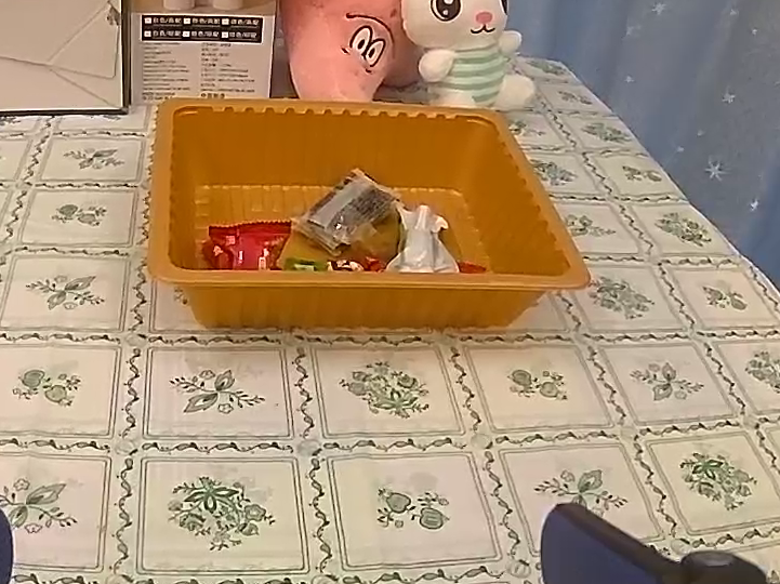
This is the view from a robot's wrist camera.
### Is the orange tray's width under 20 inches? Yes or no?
Yes.

